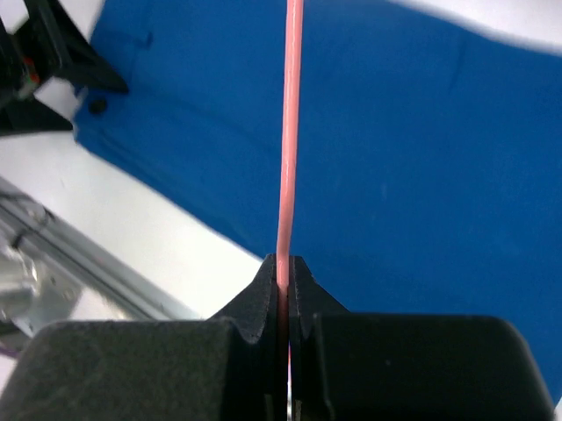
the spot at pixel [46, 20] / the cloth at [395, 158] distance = 30.5cm
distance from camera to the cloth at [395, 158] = 28.6cm
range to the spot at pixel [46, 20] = 27.5cm
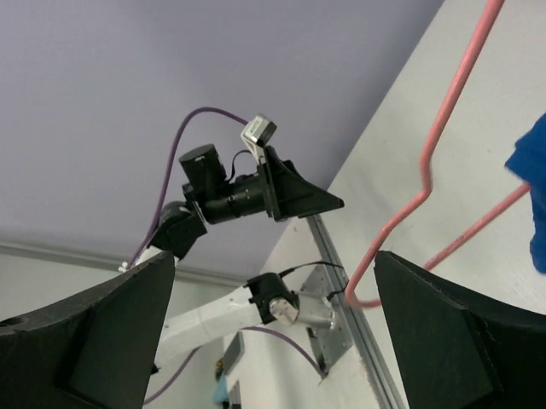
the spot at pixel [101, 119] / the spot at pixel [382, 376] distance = 67.2cm
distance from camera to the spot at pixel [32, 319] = 7.4cm
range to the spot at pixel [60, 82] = 59.1cm
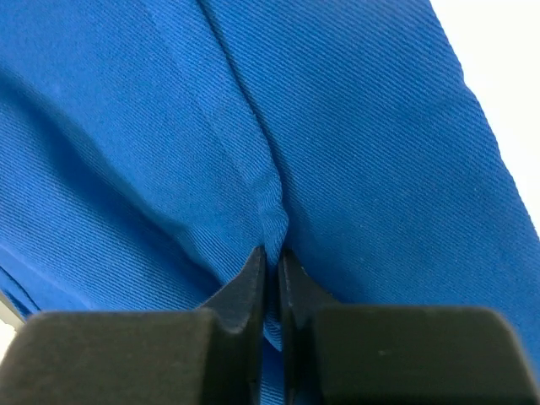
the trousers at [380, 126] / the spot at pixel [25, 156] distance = 13.6cm
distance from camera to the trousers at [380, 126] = 11.3cm
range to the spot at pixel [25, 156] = 13.1cm
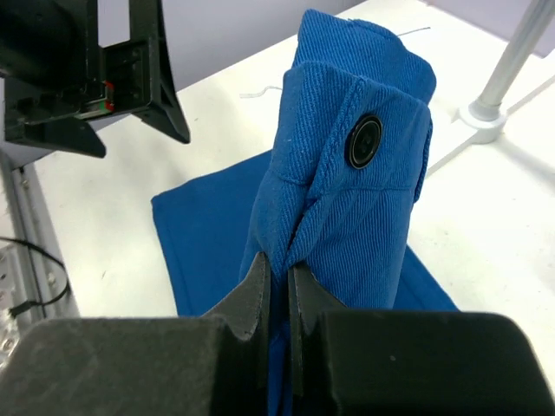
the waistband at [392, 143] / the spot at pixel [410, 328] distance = 11.7cm
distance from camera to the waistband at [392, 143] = 13.9cm
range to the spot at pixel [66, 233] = 41.4cm
